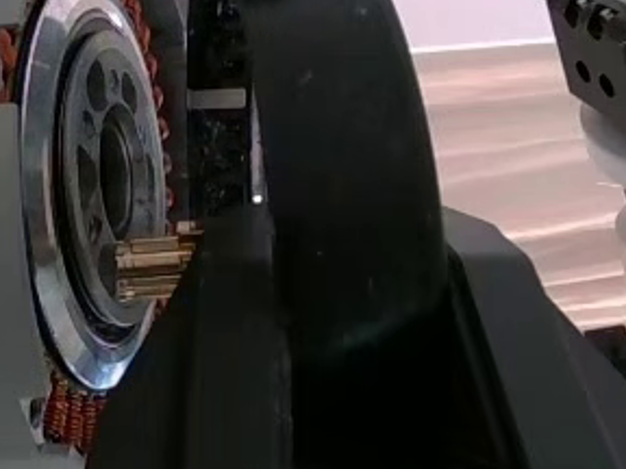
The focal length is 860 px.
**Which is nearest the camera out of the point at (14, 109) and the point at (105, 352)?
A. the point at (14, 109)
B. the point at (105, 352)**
A.

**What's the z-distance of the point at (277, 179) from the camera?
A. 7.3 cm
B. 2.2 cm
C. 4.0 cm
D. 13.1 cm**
A.

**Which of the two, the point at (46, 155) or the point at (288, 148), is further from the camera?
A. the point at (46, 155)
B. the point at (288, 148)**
A.

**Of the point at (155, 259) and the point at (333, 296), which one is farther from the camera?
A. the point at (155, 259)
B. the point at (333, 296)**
A.

